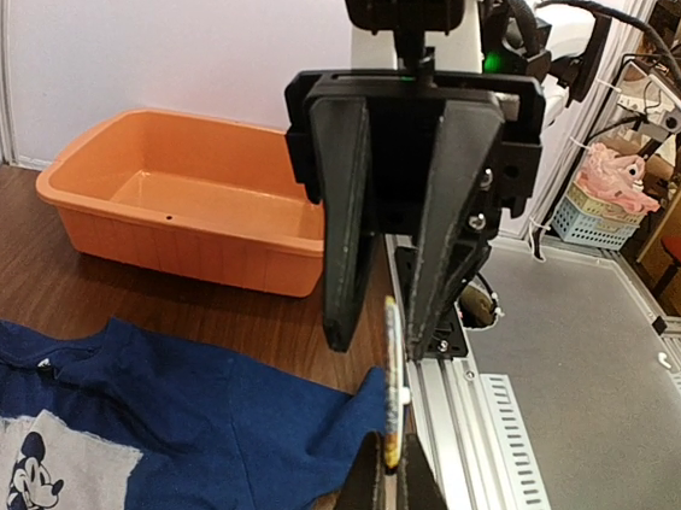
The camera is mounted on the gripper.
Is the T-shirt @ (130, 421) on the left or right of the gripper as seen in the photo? Left
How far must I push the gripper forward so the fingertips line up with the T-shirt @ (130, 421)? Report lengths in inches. About 4.8 in
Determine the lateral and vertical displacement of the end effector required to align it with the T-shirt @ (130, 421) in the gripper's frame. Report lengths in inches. Left by 8.7 in, then down by 6.6 in
